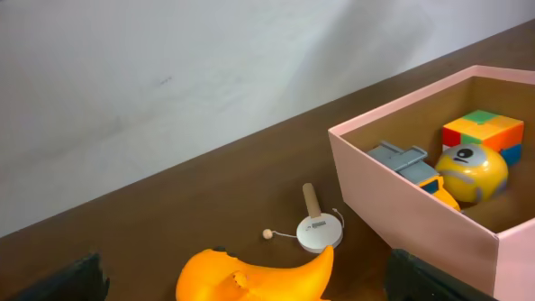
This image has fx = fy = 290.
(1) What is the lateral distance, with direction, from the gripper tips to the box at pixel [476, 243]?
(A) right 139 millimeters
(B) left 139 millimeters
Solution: (A) right 139 millimeters
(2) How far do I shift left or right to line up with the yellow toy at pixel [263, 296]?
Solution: right 12 millimeters
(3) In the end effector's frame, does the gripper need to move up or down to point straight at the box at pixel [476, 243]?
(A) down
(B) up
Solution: (A) down
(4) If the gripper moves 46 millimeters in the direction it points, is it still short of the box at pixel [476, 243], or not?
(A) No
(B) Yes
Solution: (B) Yes
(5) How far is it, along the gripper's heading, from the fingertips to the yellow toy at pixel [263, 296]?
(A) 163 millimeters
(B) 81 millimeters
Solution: (B) 81 millimeters
